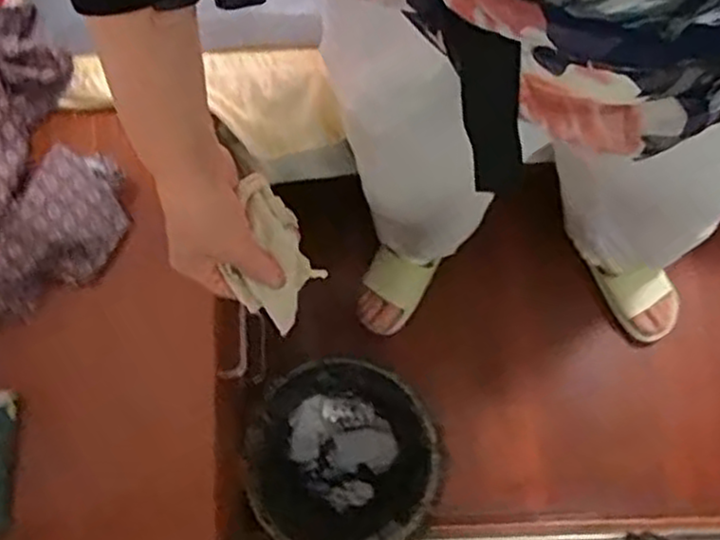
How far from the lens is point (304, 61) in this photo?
0.812m

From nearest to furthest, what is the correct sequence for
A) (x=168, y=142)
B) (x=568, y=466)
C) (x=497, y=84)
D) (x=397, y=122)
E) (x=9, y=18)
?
1. (x=497, y=84)
2. (x=168, y=142)
3. (x=397, y=122)
4. (x=9, y=18)
5. (x=568, y=466)

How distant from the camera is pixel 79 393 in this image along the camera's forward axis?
905 mm

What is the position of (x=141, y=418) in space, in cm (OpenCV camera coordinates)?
(-27.4, 18.5, 94.4)

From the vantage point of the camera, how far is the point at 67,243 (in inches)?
30.31

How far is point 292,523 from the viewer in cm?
110.7

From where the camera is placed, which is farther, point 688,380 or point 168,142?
point 688,380

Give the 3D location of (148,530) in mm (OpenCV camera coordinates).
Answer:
(-262, 321, 936)

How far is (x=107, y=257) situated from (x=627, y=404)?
0.946 meters

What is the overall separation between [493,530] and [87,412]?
0.596m

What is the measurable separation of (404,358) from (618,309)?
1.113 ft

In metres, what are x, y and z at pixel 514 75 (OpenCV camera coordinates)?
(0.084, -0.106, 0.405)

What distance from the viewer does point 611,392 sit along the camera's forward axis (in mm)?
1313

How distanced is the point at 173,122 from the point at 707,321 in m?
1.187

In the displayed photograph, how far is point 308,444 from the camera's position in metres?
1.155

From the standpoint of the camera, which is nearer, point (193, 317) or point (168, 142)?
point (168, 142)

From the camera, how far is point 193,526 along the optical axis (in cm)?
95.4

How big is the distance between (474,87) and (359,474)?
32.93 inches

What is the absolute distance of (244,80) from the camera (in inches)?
31.92

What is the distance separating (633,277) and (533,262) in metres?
0.151

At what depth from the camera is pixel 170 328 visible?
948mm

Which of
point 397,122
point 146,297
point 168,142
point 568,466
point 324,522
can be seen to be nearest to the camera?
point 168,142

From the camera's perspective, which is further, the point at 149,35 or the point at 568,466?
the point at 568,466
